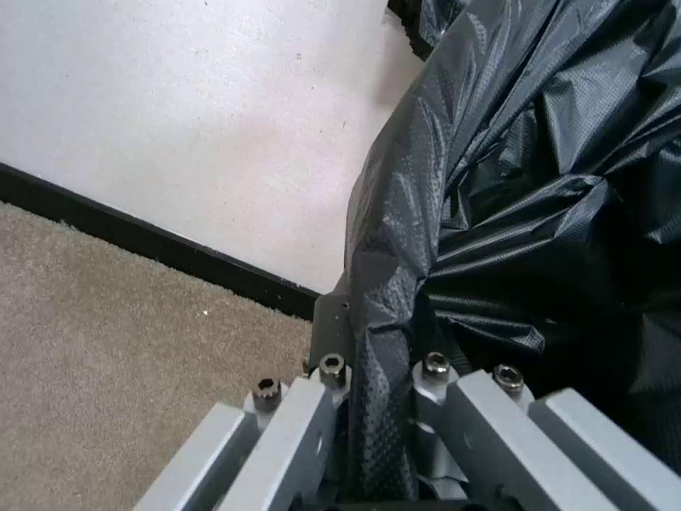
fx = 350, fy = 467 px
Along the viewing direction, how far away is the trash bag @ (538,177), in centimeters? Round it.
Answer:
17 centimeters
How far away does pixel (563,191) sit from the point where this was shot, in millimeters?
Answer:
168 millimeters
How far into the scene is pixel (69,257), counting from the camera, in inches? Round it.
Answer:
19 inches
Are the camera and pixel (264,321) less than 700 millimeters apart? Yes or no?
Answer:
yes
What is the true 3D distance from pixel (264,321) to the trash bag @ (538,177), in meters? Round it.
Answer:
0.48 meters
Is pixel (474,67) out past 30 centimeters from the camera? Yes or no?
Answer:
no
